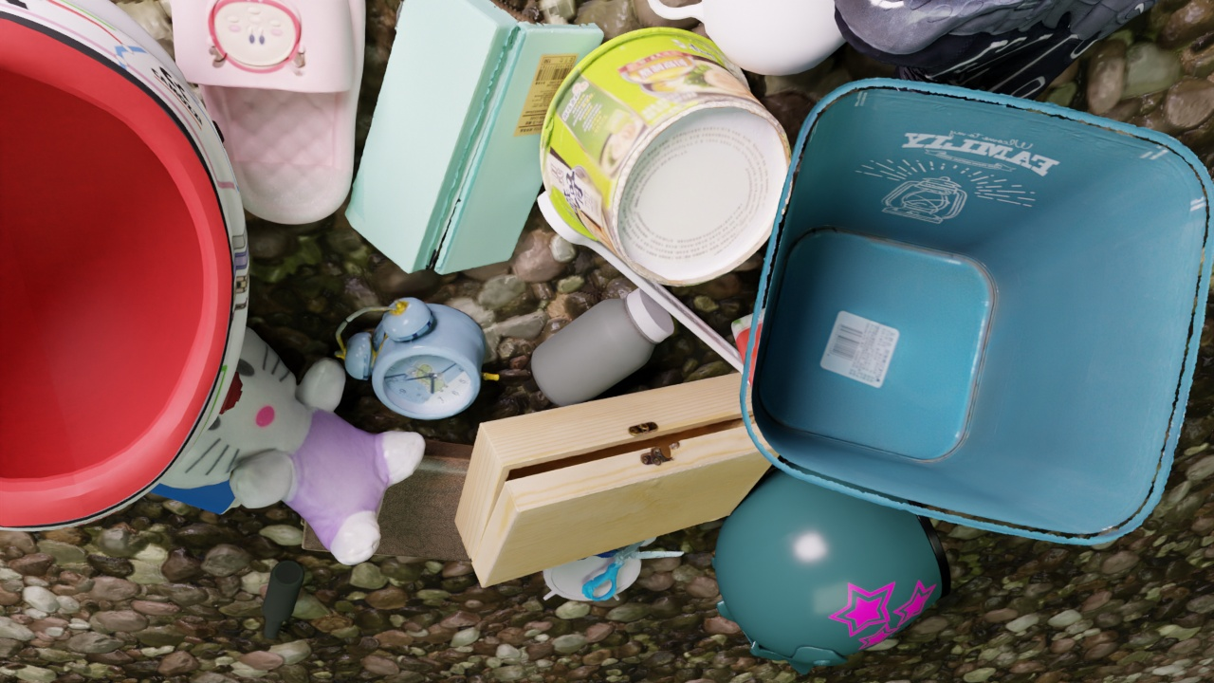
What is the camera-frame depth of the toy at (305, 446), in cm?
65.5
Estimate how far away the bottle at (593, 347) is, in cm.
67.8
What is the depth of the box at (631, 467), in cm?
70.9
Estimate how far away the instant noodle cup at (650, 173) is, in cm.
53.2
